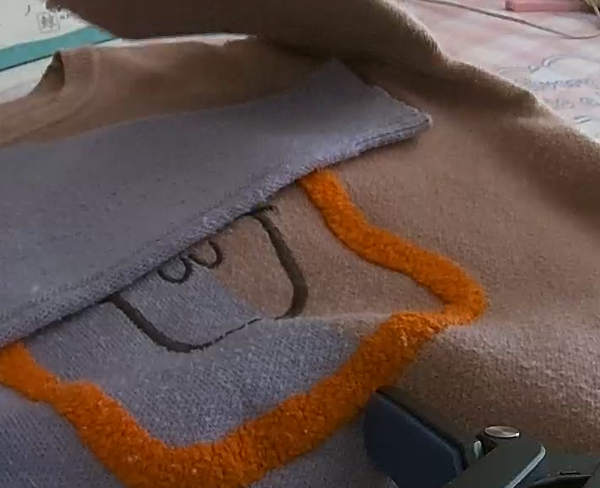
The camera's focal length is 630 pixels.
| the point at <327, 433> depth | 15 cm |
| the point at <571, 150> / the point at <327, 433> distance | 18 cm |
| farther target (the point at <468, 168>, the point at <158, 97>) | the point at <158, 97> |
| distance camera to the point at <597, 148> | 26 cm |
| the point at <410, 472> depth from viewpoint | 12 cm |
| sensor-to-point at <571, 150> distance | 26 cm |
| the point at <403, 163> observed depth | 26 cm |
